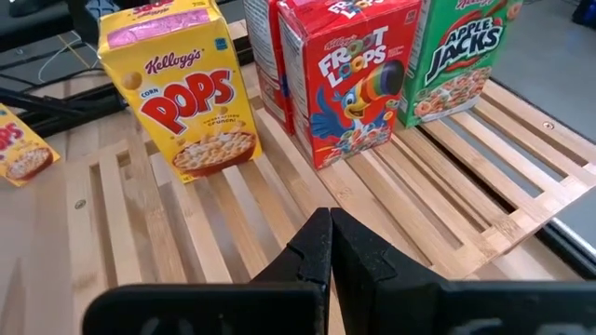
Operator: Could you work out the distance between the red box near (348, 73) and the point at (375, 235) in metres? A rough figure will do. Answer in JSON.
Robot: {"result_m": 0.13}
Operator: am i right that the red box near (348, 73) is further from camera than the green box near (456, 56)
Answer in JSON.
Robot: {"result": false}
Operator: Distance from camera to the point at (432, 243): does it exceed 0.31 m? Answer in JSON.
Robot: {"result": false}
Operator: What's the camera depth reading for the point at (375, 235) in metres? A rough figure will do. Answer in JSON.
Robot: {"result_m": 0.08}
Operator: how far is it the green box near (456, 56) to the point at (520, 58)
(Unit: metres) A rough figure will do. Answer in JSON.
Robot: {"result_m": 2.21}
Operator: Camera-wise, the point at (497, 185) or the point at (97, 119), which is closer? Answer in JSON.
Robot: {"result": "point at (497, 185)"}
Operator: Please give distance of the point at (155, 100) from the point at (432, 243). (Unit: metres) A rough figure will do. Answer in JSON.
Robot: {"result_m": 0.21}
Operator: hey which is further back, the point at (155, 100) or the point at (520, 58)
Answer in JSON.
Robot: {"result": "point at (520, 58)"}
